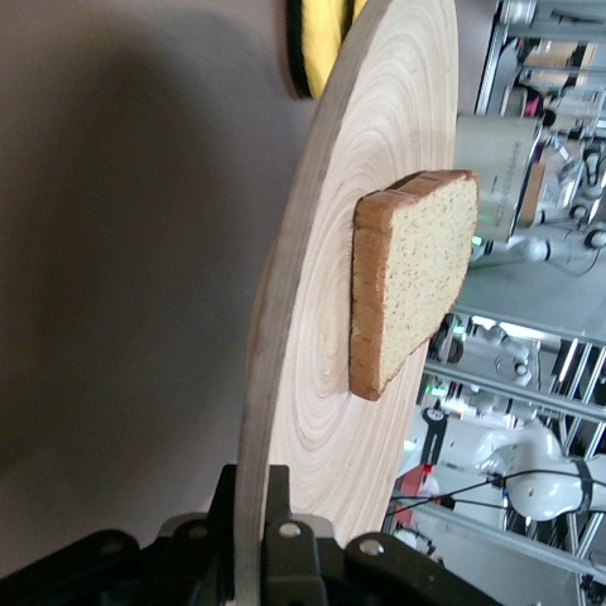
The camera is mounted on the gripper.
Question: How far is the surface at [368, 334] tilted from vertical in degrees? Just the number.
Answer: 12

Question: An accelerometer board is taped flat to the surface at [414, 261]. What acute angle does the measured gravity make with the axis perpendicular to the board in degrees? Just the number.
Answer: 13

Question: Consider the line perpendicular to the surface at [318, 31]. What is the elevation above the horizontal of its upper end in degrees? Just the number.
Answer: 78

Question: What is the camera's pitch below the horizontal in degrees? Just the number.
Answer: 19

